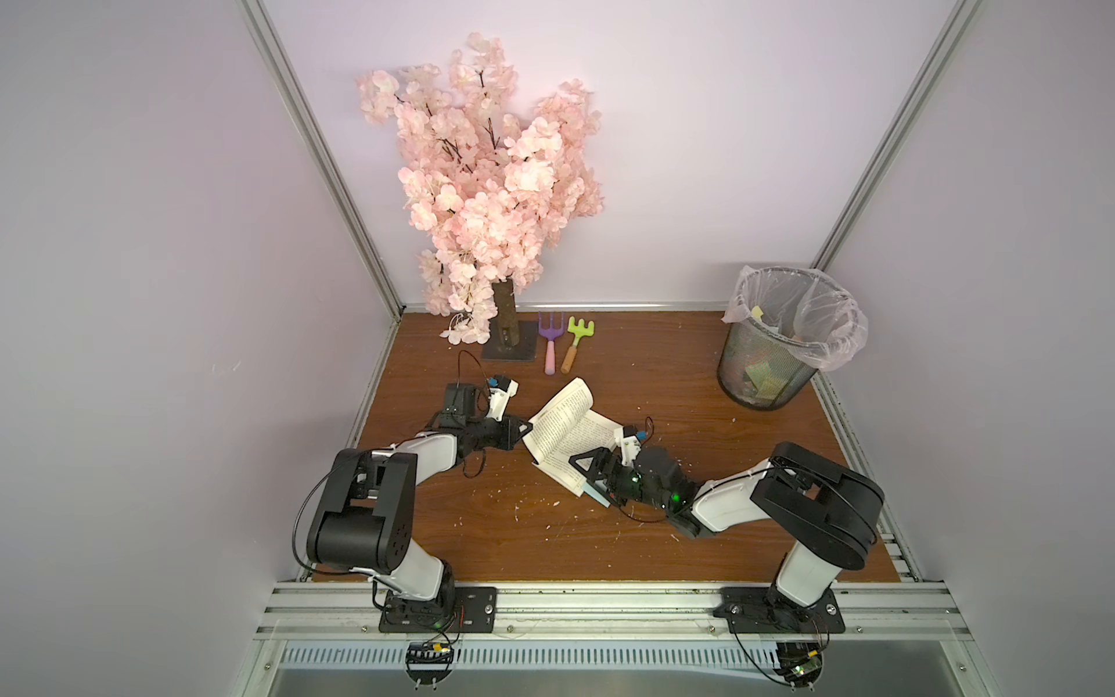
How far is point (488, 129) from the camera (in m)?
0.805
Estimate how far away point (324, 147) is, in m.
0.894
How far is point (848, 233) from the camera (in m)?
1.027
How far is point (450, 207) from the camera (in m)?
0.669
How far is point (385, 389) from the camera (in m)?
1.083
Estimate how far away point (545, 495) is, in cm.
89.0
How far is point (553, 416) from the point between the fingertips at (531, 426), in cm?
5.3
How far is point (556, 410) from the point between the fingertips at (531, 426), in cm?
6.4
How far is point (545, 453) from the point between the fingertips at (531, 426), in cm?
6.7
